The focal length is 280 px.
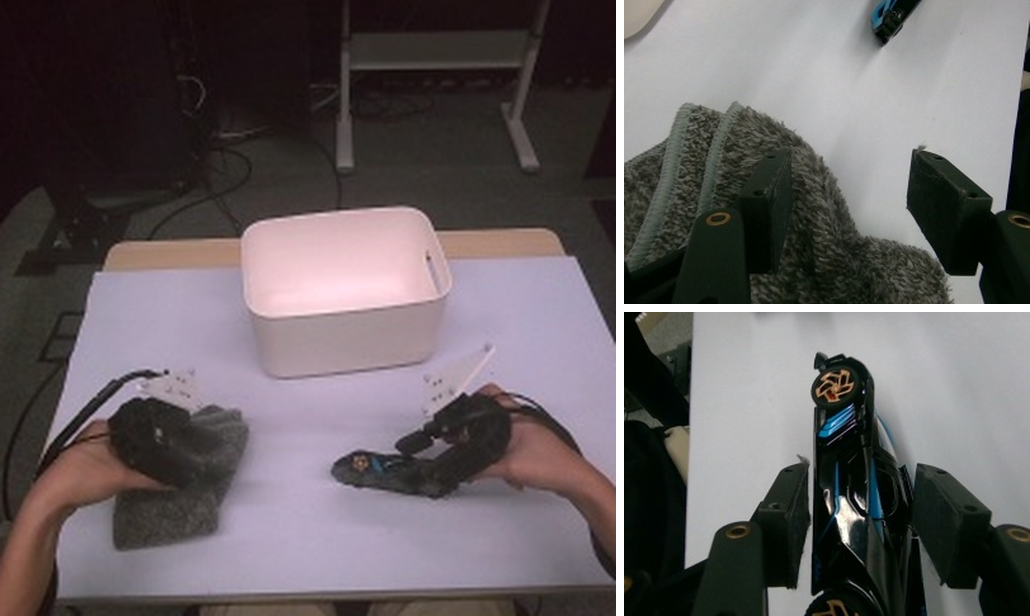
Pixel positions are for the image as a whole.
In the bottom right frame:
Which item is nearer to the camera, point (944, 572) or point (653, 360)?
point (944, 572)

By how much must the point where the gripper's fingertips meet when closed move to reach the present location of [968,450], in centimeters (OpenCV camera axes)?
(7.1, -1.4, 4.7)

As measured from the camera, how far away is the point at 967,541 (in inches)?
2.70

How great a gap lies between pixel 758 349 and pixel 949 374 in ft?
0.506

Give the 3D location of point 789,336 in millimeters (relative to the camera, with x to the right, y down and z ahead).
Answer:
(-31, -107, 231)

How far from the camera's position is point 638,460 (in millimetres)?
294

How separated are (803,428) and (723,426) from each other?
64mm

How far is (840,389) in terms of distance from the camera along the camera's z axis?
11.6 cm

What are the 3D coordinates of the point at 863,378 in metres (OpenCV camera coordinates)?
(0.015, -0.037, 0.117)

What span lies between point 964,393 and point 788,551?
0.514 ft

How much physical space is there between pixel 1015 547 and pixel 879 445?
0.191 feet

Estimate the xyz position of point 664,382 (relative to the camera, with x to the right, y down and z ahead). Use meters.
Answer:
(-0.263, -0.132, 0.450)

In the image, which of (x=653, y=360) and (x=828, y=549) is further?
(x=653, y=360)

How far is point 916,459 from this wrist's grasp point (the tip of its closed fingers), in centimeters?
6.7

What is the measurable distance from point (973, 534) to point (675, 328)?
1.763 meters

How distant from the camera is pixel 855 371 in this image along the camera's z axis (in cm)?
11.8

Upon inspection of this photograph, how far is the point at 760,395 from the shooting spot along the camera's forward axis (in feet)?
0.697

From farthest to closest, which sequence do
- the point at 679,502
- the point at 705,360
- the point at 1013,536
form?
the point at 679,502 → the point at 705,360 → the point at 1013,536

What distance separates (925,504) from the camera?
0.287ft

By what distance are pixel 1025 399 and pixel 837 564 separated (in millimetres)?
157

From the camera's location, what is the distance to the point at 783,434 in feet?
0.633

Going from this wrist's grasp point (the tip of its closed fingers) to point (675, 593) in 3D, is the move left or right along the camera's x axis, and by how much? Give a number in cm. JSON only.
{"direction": "left", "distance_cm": 4.5}

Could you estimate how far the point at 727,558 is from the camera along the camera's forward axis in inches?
2.31

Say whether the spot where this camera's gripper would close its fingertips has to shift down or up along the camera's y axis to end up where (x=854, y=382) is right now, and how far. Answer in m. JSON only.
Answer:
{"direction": "up", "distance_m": 0.041}

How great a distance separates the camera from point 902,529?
0.094 metres

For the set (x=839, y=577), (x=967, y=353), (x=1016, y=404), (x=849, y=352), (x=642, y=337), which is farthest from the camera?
(x=642, y=337)

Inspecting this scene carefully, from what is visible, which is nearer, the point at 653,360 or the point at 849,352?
the point at 849,352
